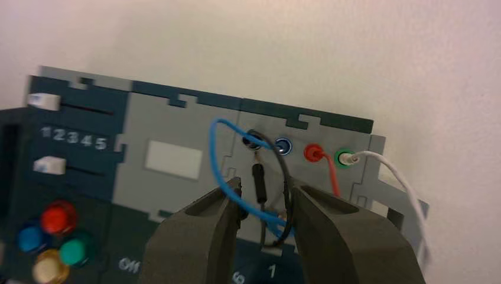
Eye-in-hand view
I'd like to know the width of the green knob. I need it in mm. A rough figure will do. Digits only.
23

